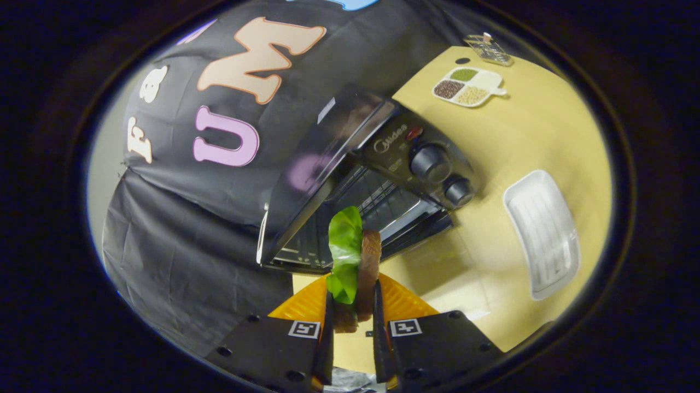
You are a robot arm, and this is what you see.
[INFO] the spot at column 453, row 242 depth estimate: 23 cm
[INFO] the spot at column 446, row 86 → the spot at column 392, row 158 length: 36 cm
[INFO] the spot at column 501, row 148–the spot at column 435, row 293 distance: 28 cm
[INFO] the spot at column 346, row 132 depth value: 15 cm
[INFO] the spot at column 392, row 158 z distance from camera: 15 cm
